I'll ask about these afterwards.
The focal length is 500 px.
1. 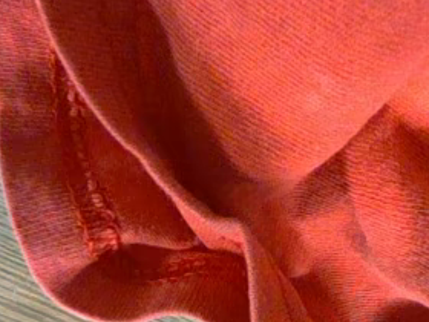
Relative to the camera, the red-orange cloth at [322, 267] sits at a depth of 0.10m.
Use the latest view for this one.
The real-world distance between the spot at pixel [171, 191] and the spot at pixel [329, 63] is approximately 0.04m.
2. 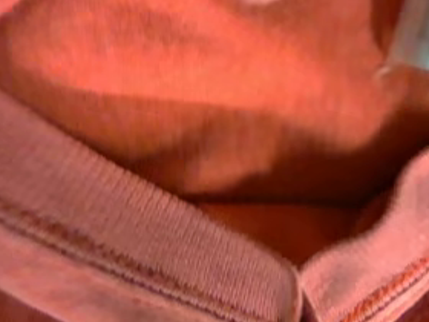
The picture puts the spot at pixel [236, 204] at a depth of 0.16m.
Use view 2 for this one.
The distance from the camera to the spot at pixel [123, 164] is 0.15m.
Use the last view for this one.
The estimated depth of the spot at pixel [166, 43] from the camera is 0.14m.
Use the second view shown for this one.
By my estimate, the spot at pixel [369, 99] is 0.15m from the camera.
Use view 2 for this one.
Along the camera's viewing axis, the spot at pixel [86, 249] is 0.14m out.
